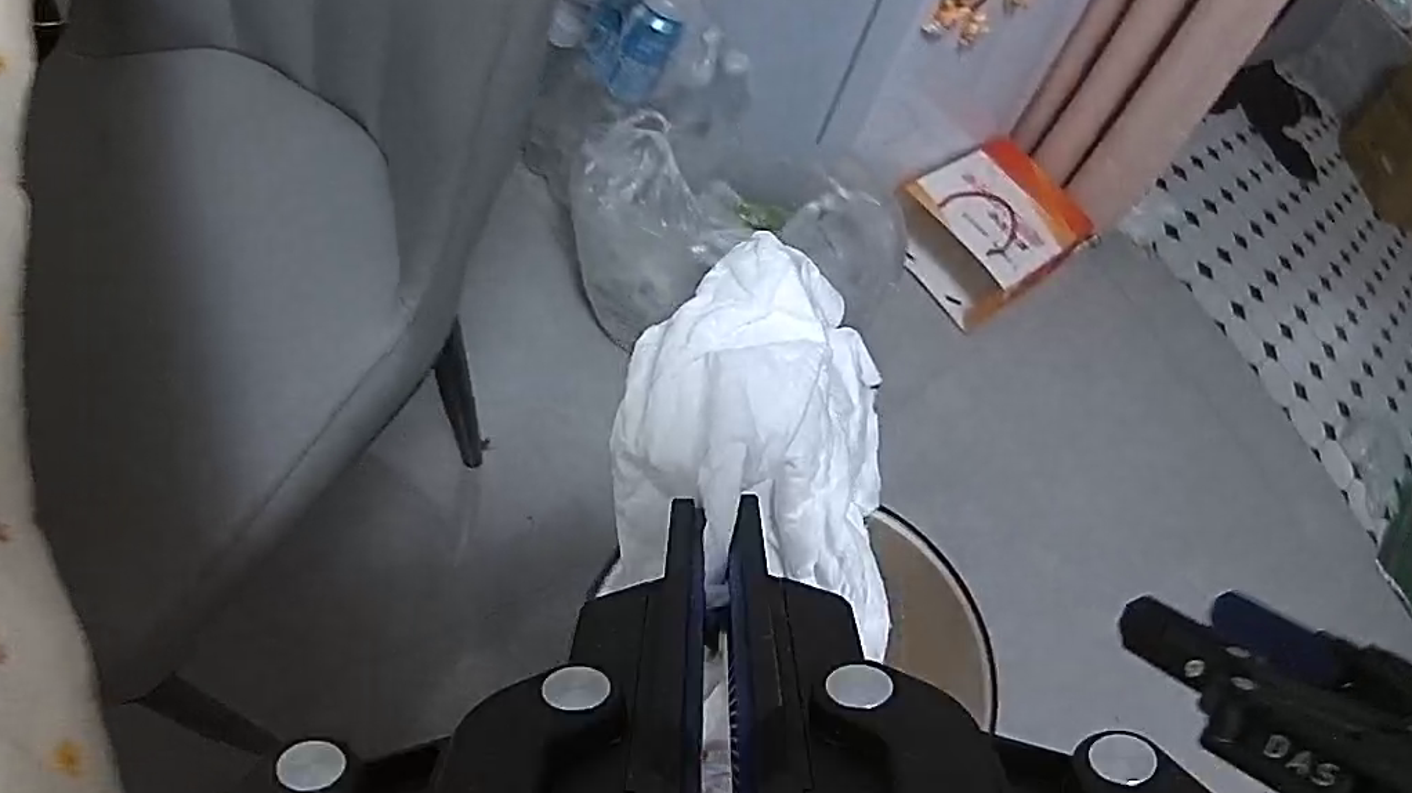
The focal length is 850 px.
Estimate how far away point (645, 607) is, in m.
0.095
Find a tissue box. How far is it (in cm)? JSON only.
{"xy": [994, 225], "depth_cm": 115.0}
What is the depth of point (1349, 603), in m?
1.045
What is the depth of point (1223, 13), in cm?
93.5
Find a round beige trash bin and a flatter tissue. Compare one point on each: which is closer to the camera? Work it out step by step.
Round beige trash bin: pixel (940, 636), depth ≈ 48.7 cm
Flatter tissue: pixel (748, 393), depth ≈ 13.4 cm
Comparison: 13.4 < 48.7
Answer: flatter tissue
